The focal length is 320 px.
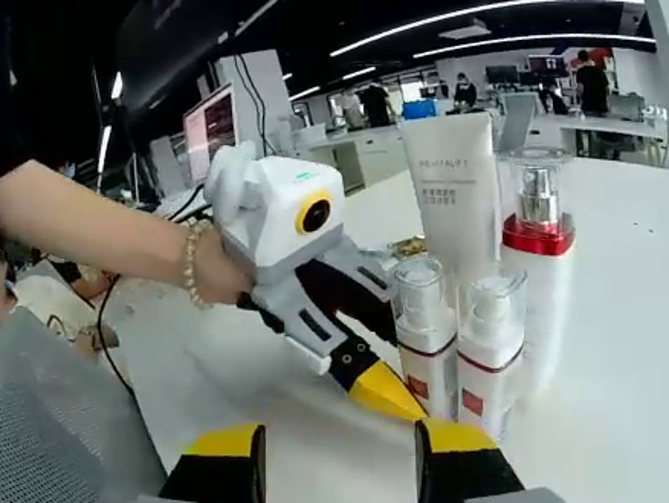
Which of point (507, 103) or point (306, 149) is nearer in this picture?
point (507, 103)

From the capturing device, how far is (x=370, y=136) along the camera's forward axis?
9.562 ft

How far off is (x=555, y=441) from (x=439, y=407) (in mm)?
88

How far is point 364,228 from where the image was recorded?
0.599 metres

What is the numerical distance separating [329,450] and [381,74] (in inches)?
235.34

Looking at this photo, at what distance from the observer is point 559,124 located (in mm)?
1793

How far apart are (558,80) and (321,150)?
12.299 feet

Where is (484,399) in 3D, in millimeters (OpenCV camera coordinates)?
(76, 73, 138)

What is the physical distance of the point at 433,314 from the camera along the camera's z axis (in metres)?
0.149

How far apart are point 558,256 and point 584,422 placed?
0.414 feet

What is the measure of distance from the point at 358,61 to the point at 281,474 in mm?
5995

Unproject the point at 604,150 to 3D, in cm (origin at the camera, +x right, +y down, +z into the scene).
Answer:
(261.6, -108.3, 223.7)

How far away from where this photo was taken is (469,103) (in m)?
4.836

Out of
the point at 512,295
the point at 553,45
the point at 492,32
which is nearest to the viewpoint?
the point at 512,295

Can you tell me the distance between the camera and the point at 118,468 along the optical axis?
7.27 inches

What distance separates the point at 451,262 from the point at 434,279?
0.186 ft

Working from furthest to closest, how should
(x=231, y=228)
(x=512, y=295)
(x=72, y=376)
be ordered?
(x=72, y=376), (x=231, y=228), (x=512, y=295)

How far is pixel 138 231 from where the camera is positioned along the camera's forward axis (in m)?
0.232

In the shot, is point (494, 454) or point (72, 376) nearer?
point (494, 454)

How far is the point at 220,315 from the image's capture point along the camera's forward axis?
43.0 centimetres

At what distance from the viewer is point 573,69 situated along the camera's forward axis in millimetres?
3231

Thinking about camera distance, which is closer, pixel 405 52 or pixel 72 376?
pixel 72 376

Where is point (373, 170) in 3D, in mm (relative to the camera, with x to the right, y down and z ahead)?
(372, -790, 3059)
